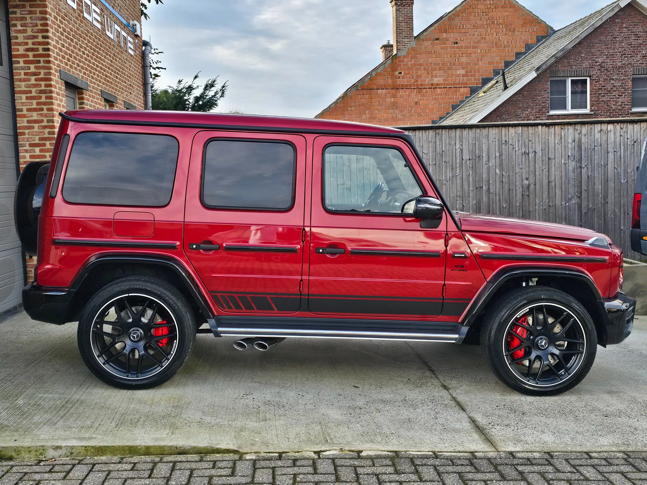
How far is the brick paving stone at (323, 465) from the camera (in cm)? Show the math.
Endpoints: (315, 466), (334, 466)
True size: about 10.4 cm
Size in the image = 334 - 315 = 19 px
Focal length: about 590 px
Distance from the camera = focal length * true size / size in the image = 590 * 10.4 / 19 = 322.9 cm
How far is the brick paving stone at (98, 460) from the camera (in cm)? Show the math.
Endpoints: (81, 460), (121, 460)
True size: about 23.4 cm
Size in the image = 121 - 81 = 40 px
Distance from the camera = focal length * true size / size in the image = 590 * 23.4 / 40 = 345.1 cm
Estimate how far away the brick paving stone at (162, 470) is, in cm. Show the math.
Endpoints: (151, 477), (173, 463)
True size: about 14.4 cm
Size in the image = sqrt((173 - 151)^2 + (477 - 463)^2) = 26 px
Distance from the camera = focal length * true size / size in the image = 590 * 14.4 / 26 = 326.8 cm
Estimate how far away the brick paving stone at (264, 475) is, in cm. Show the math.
Endpoints: (254, 476), (272, 476)
True size: about 10.0 cm
Size in the image = 272 - 254 = 18 px
Distance from the camera = focal length * true size / size in the image = 590 * 10.0 / 18 = 327.8 cm
